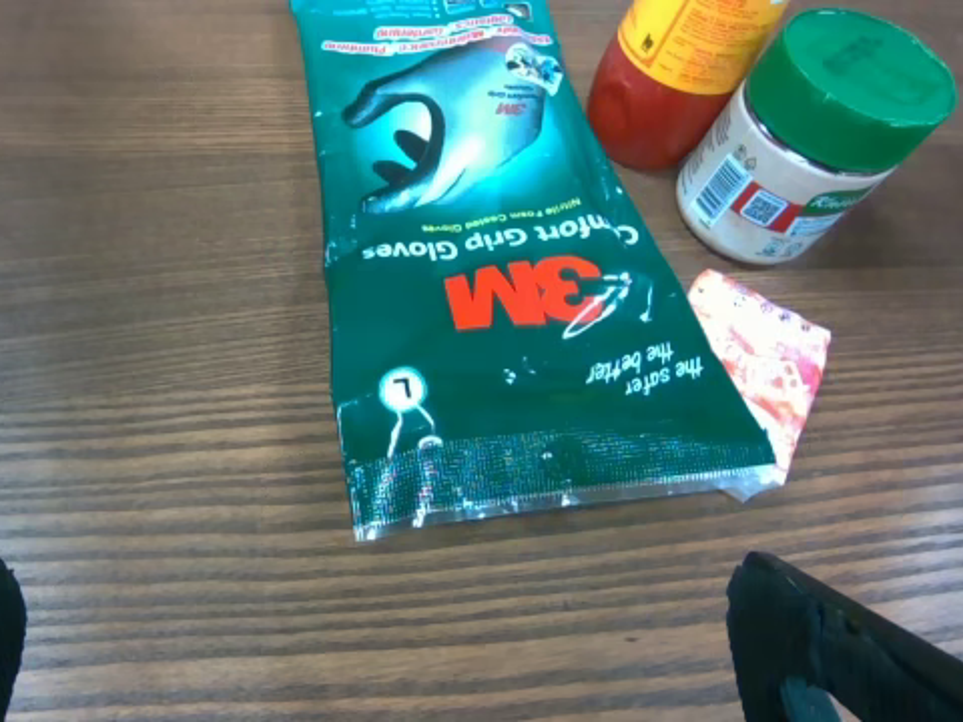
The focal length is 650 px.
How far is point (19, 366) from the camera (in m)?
0.235
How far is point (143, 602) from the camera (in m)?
0.203
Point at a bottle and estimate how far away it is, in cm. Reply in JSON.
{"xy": [845, 97], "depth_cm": 23.0}
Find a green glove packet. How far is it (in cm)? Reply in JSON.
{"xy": [534, 394], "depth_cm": 22.0}
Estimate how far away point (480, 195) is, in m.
0.268
